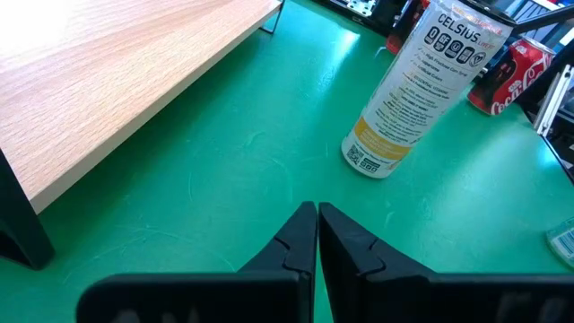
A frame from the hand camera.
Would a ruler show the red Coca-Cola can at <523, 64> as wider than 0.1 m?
no

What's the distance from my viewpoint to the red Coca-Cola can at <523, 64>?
about 0.456 m

